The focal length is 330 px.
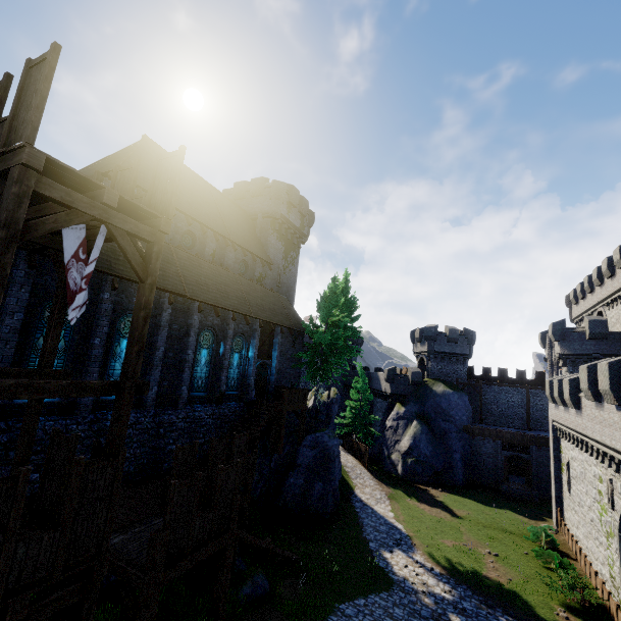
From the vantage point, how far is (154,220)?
870cm

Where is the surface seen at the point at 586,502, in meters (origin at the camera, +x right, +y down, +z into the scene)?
(17.06, 11.82, 20.02)

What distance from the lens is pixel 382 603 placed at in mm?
15444

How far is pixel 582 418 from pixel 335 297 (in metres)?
18.5

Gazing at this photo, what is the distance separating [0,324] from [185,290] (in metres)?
7.83

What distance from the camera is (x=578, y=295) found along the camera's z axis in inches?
1544

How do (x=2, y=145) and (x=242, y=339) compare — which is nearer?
(x=2, y=145)

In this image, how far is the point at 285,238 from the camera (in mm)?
33631

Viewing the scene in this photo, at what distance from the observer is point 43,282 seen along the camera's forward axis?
12.4 metres

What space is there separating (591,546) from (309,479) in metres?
17.3

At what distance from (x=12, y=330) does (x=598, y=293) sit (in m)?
47.0

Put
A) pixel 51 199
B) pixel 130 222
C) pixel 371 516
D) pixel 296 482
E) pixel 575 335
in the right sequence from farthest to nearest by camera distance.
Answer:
pixel 575 335, pixel 371 516, pixel 296 482, pixel 130 222, pixel 51 199

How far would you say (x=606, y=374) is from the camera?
14.1 meters

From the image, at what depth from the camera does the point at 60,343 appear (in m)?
13.0

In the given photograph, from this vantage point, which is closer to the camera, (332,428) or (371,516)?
(371,516)

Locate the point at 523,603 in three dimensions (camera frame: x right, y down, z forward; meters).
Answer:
(10.86, 14.90, 16.66)

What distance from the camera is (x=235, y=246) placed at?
2577 cm

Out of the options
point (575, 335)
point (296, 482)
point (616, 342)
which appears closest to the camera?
point (296, 482)

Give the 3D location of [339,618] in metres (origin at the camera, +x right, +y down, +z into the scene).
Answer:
(1.18, 12.66, 13.60)

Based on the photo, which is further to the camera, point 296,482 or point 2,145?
point 296,482

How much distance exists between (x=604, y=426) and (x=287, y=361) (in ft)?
67.8

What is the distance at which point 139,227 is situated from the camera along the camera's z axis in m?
8.16

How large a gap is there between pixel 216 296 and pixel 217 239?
5.60 metres
